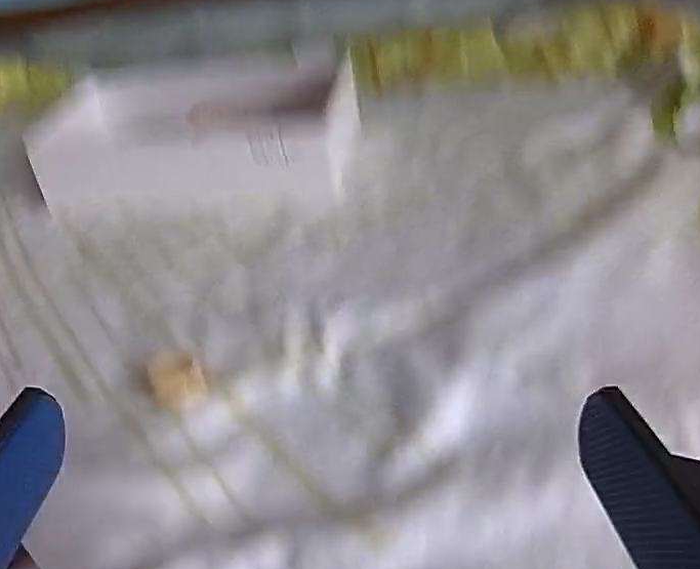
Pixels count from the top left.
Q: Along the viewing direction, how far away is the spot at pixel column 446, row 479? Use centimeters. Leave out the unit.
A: 19.7
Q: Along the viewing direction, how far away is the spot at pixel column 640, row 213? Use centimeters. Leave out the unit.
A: 27.6
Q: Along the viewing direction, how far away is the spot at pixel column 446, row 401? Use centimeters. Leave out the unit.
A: 22.1
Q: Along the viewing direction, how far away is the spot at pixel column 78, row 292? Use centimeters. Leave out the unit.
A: 29.3
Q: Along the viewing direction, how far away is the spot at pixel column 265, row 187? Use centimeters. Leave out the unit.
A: 33.0
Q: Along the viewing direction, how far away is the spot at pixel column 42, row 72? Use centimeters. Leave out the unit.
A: 50.5
